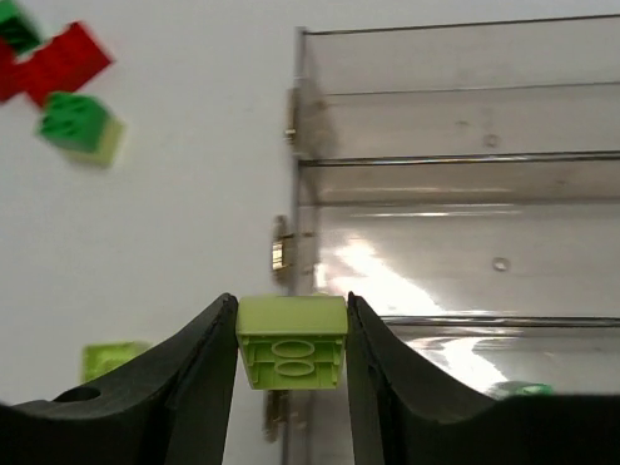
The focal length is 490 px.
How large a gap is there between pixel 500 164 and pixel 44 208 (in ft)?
0.960

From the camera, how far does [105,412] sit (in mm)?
59

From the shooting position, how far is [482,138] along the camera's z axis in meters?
0.306

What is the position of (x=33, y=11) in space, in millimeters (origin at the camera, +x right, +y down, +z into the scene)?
(-217, -173, 390)

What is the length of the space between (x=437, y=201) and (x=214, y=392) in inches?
8.57

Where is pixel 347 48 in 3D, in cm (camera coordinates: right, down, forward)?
(2.1, -10.4, 28.2)

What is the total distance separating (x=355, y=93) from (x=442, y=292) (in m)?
0.142

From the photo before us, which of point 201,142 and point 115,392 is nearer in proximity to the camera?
point 115,392

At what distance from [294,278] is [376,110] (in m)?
0.130

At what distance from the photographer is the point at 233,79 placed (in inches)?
13.58

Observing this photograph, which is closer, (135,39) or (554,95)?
(554,95)

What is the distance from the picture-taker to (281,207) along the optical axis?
314 millimetres

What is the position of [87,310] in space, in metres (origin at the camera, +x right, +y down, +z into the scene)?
(-0.142, 0.050, 0.311)

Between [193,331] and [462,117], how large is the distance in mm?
255

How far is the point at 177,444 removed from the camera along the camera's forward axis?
78 mm

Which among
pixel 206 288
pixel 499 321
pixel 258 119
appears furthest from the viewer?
pixel 258 119

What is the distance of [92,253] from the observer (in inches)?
12.67

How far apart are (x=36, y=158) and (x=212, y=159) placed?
130 mm

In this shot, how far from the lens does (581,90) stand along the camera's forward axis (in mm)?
306

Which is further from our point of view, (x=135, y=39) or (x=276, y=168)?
(x=135, y=39)

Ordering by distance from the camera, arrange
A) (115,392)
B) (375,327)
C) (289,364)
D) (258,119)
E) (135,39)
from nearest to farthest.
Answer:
1. (115,392)
2. (375,327)
3. (289,364)
4. (258,119)
5. (135,39)

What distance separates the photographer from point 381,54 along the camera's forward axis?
287mm

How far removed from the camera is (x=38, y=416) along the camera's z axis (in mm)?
41
